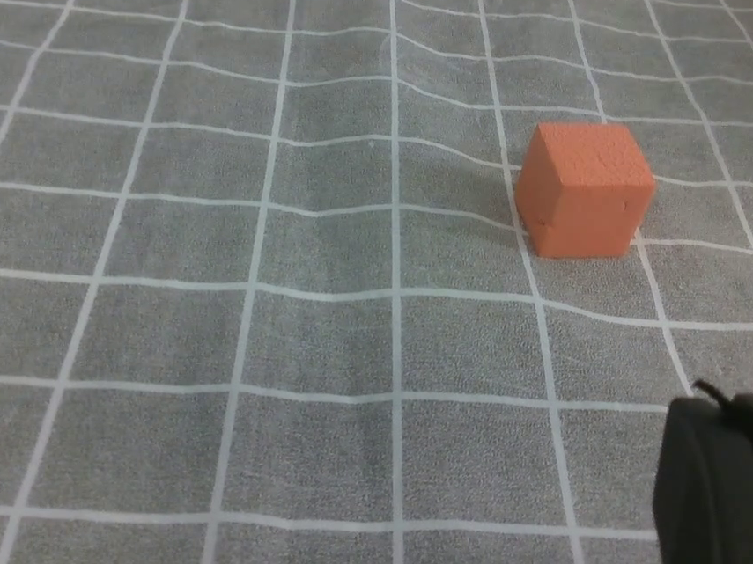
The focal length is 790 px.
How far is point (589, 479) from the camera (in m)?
0.23
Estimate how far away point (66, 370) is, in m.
0.23
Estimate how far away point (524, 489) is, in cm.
22.1
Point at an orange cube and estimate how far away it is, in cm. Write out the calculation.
Location: (586, 179)
Endpoints: (515, 190), (653, 190)
Span in the image = 653 - 515 = 138 px
True span ≈ 5.1 cm
Distance = focal length × true span / span in the image = 790 × 5.1 / 138 = 29.2 cm
